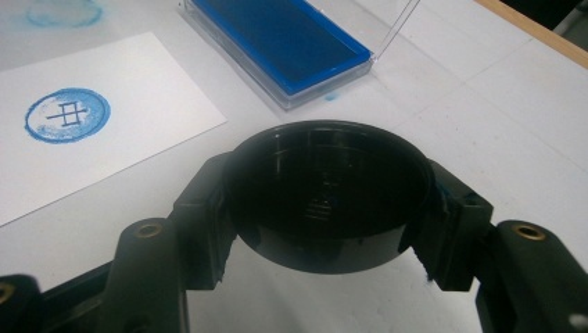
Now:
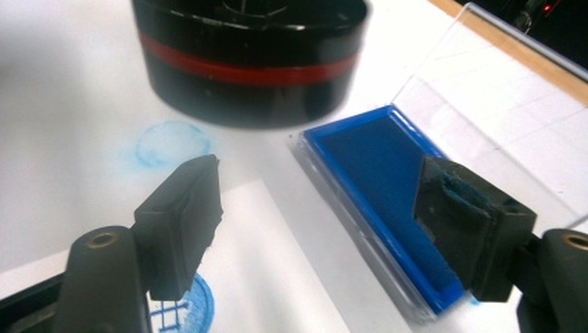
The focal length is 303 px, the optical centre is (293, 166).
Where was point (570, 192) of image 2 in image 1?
[419, 35]
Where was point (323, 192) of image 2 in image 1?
[208, 39]
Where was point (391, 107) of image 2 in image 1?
out of view
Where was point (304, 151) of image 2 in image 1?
[190, 11]
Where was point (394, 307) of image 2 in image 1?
[263, 104]
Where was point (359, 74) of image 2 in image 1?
out of view
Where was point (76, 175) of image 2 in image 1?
out of view
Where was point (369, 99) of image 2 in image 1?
out of view
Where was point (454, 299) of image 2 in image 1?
[303, 85]
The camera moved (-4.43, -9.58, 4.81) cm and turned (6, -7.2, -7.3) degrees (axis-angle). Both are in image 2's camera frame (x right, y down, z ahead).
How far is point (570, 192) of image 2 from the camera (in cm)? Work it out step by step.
Match in image 1: (419, 35)
Lens distortion: small
Without the rotation = (419, 35) rotated by (-6, 7.2, 7.3) degrees = (475, 84)
Disparity in y = 84 - 192 = -108 px
Pixels from centre = 84 - 166 = -82 px
Depth = (focal length · move down - pixels from centre · move ahead) / disparity = (303 · (-9.58) - (-82) · 4.81) / (-108) = (-2902.74 - (-394.42)) / (-108) = -2508.32 / (-108) = 23.2 cm
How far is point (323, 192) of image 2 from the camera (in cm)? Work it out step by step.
Match in image 1: (208, 39)
Lens distortion: small
Without the rotation = (208, 39) rotated by (-6, 7.2, 7.3) degrees = (264, 71)
Disparity in y = 71 - 192 = -121 px
Pixels from centre = 71 - 166 = -95 px
Depth = (focal length · move down - pixels from centre · move ahead) / disparity = (303 · (-9.58) - (-95) · 4.81) / (-121) = (-2902.74 - (-456.95)) / (-121) = -2445.79 / (-121) = 20.2 cm
